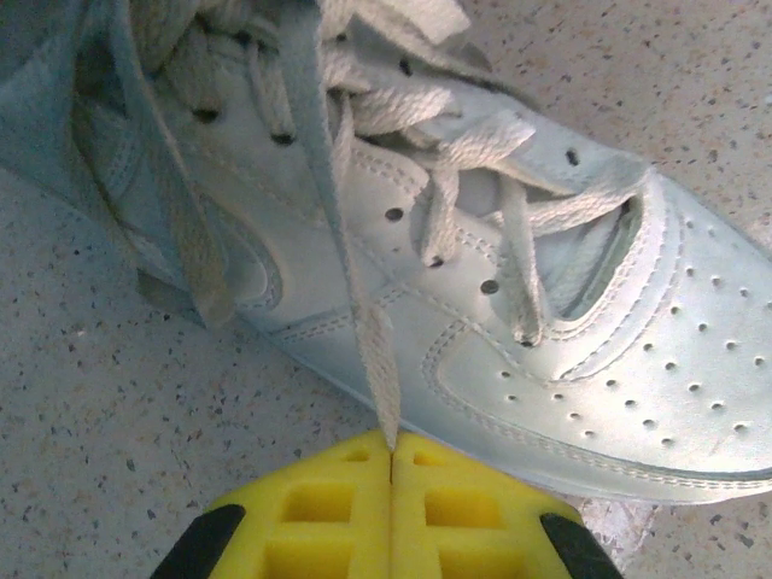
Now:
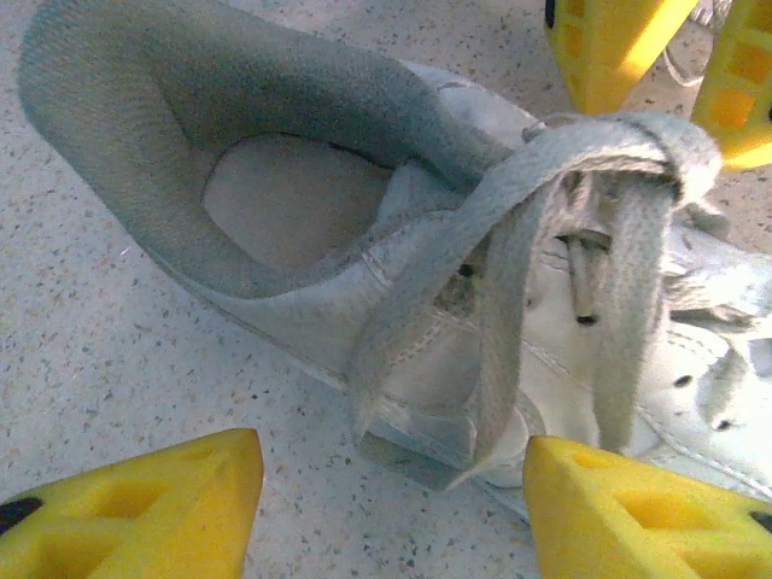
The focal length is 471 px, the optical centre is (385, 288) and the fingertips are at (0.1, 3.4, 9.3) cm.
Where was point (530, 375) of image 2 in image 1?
[243, 202]
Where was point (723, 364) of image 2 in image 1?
[427, 197]
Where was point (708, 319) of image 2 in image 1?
[406, 144]
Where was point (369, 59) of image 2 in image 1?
out of view
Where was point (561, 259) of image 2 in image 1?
[237, 63]
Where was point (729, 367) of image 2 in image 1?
[431, 199]
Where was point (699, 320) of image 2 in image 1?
[399, 146]
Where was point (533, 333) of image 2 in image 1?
[230, 151]
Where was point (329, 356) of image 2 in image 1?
[57, 179]
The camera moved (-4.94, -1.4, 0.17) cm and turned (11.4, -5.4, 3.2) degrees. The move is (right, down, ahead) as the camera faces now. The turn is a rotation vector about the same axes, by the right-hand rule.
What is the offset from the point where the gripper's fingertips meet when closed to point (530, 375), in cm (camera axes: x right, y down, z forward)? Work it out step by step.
In image 1: (243, 202)
Lens distortion: small
Corrected for the turn = (243, 202) rotated by (-11.4, 5.4, -3.2) degrees = (290, 304)
Parallax in x = 290 - 530 = -240 px
Pixels from centre = 290 - 385 = -95 px
Depth = (focal length * move right - pixels from centre * move ahead) / parallax = (471 * (-4.94) - (-95) * 0.17) / (-240) = (-2326.74 - (-16.15)) / (-240) = -2310.59 / (-240) = 9.6 cm
Right of the camera = (x - centre x) * depth / focal length = (530 - 385) * 9.6 / 471 = 3.0 cm
Down from the camera = (y - centre y) * depth / focal length = (375 - 288) * 9.6 / 471 = 1.8 cm
From the fingertips = (right, down, depth) - fingertips = (3.0, 1.8, 9.6) - (0.1, 3.4, 9.3) = (2.9, -1.6, 0.3) cm
Between the fingers? maybe
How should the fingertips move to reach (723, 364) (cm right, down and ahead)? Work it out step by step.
In image 1: (427, 197)
Lens distortion: small
Corrected for the turn = (427, 197) rotated by (-11.4, 5.4, -3.2) degrees = (469, 288)
Parallax in x = 469 - 723 = -254 px
Pixels from centre = 469 - 385 = 84 px
Depth = (focal length * move right - pixels from centre * move ahead) / parallax = (471 * (-4.94) - 84 * 0.17) / (-254) = (-2326.74 - 14.28) / (-254) = -2341.02 / (-254) = 9.2 cm
Right of the camera = (x - centre x) * depth / focal length = (723 - 385) * 9.2 / 471 = 6.6 cm
Down from the camera = (y - centre y) * depth / focal length = (364 - 288) * 9.2 / 471 = 1.5 cm
From the fingertips = (right, down, depth) - fingertips = (6.6, 1.5, 9.2) - (0.1, 3.4, 9.3) = (6.5, -1.9, -0.1) cm
Between the fingers? no
